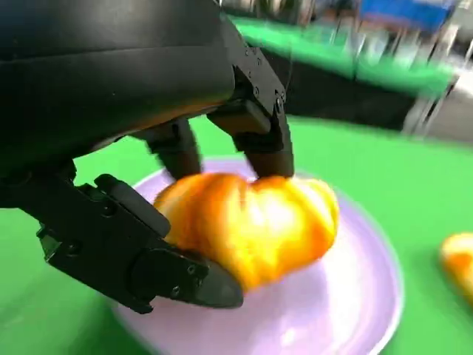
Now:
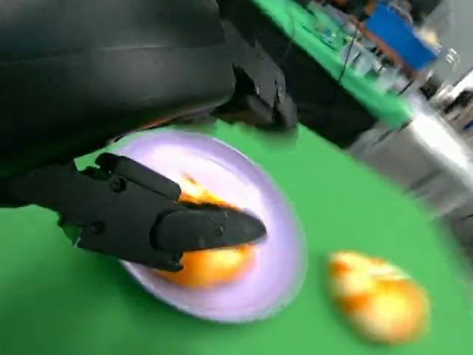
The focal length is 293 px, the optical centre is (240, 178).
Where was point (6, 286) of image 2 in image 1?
out of view
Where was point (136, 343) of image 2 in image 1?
out of view
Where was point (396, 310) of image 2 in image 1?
out of view
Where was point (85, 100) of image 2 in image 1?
on the gripper
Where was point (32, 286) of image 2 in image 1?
out of view
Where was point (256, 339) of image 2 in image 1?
out of view
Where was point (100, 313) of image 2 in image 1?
out of view
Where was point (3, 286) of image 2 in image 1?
out of view
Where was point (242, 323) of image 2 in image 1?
out of view
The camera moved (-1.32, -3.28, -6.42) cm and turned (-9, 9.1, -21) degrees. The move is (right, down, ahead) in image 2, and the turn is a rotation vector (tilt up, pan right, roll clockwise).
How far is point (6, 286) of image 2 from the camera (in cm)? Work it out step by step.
In image 1: out of view, so can't triangulate
Estimated depth ≈ 16.5 cm
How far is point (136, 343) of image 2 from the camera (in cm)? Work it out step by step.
In image 1: out of view, so can't triangulate
Estimated depth ≈ 18.1 cm
